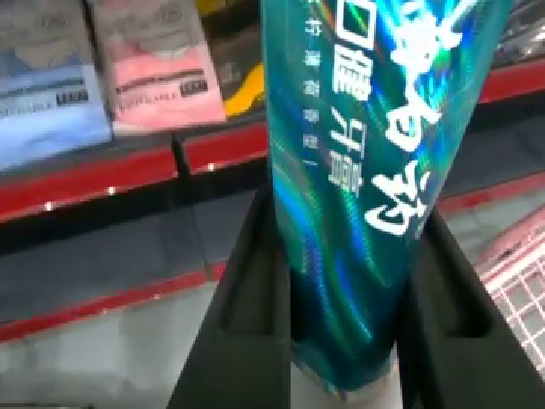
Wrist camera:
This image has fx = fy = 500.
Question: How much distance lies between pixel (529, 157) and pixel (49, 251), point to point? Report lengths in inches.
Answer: Best guess: 39.1 in.

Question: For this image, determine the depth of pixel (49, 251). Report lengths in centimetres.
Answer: 90.3 cm.

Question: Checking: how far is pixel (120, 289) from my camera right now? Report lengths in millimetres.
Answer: I'd estimate 894 mm.

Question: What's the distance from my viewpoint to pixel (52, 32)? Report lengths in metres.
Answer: Pixel (52, 32) sits about 0.545 m away.

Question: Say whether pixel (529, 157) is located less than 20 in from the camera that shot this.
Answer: No.

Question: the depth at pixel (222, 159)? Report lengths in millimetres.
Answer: 578 mm from the camera.

